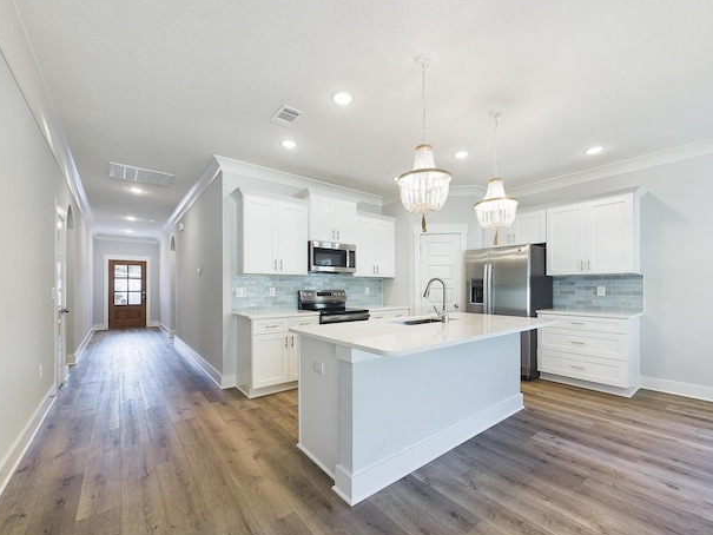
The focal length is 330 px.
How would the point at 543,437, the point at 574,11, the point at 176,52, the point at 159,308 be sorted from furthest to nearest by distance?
1. the point at 159,308
2. the point at 543,437
3. the point at 176,52
4. the point at 574,11

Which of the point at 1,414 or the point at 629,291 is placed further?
the point at 629,291

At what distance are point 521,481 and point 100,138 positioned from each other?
4.77 m

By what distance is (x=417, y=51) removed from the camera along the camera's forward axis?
6.93 feet

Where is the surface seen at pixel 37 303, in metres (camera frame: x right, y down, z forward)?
(-2.69, 0.30, 2.86)

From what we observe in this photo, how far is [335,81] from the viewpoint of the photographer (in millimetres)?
2461

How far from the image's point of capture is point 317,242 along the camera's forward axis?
14.5 ft

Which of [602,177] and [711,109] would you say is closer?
[711,109]

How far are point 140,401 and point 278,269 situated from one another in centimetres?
202

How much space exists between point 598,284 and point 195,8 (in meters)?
4.93

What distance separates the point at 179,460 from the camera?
93.4 inches

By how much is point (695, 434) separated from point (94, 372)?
6.80m

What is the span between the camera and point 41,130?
9.21ft

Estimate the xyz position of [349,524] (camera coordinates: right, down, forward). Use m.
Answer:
(-0.03, 1.32, 1.70)

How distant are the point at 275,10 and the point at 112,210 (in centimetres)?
667

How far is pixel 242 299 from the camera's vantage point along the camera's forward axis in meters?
4.20

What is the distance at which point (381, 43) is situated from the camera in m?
2.05

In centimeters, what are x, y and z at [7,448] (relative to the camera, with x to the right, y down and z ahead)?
(-221, 115, 215)

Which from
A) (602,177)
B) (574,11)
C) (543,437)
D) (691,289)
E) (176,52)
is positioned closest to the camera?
(574,11)

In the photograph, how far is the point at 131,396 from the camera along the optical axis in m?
3.74

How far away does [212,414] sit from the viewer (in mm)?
3227

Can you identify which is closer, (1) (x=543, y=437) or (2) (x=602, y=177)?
(1) (x=543, y=437)

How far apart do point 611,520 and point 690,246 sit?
3.36 metres
